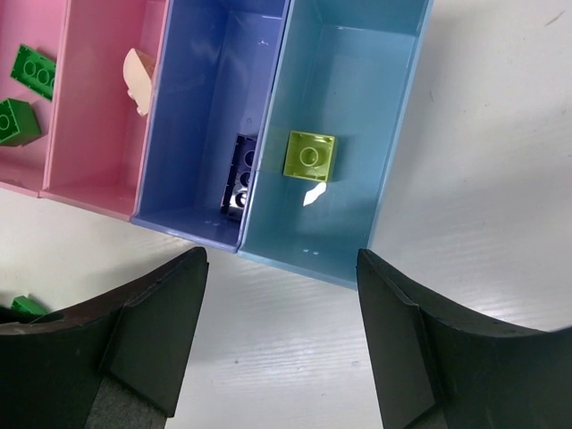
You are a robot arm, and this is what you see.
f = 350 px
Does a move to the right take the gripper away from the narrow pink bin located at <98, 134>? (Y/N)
Y
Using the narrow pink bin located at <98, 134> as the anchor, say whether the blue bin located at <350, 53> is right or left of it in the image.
Right
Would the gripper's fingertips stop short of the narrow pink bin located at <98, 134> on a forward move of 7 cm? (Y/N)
Y
